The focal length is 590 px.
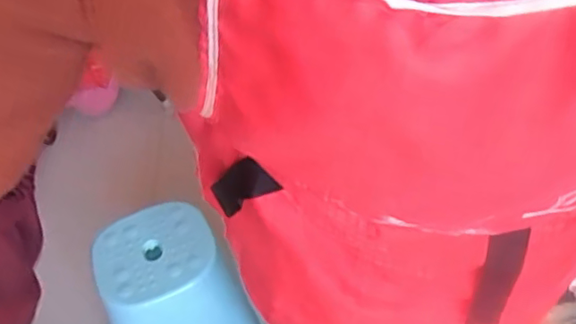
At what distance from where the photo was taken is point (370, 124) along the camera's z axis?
197 millimetres

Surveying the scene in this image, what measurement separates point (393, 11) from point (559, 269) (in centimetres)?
42.8

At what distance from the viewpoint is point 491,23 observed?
16.6 cm

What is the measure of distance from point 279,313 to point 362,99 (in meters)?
0.51

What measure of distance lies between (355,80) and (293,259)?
36.2cm

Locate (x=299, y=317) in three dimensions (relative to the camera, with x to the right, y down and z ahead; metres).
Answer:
(0.015, 0.166, 0.626)

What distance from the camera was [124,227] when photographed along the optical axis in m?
1.20

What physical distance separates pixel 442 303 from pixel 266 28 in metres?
0.39

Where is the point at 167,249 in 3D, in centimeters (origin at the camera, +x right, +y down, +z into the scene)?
(-21.8, 16.3, 112.3)

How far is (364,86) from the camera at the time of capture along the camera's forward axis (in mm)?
182

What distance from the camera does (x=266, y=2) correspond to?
186mm

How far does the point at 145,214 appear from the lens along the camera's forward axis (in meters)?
1.21

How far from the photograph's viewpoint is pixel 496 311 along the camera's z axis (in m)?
0.51

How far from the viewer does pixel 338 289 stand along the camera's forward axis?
527mm

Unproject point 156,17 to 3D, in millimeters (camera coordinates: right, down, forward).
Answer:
(-40, -45, 189)

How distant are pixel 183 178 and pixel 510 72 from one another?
1.45 metres

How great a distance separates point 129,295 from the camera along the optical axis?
1.06 m
